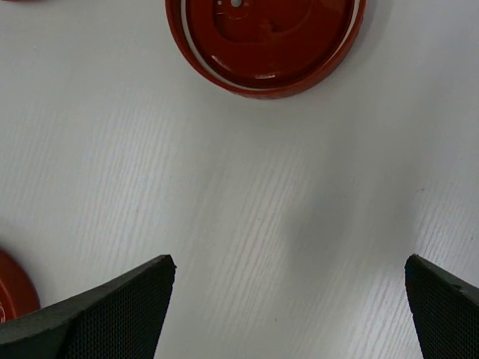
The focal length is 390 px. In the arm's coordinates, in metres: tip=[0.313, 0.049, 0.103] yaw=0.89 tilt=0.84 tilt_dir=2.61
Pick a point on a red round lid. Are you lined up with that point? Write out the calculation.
Red round lid: at (8, 293)
Where the gripper would land, going straight down: (311, 237)
Offset right in the image ≈ -0.207 m
Offset up in the image ≈ -0.044 m
Image right, in the arm's axes = (cos(yaw), sin(yaw)) = (cos(0.89), sin(0.89)) = (0.629, 0.777)
Image up, in the arm's axes = (-sin(yaw), cos(yaw)) = (-0.777, 0.629)
Move = offset right × image right + offset up × image up = -0.207 × (0.629, 0.777) + (-0.044) × (-0.777, 0.629) = (-0.096, -0.189) m
Target = tip + move = (0.313, 0.049) + (-0.096, -0.189) = (0.217, -0.140) m
Length of the move = √((-0.096)² + (-0.189)²) = 0.212 m
Lined up (within 0.02 m)? 0.212 ≥ 0.02, so no
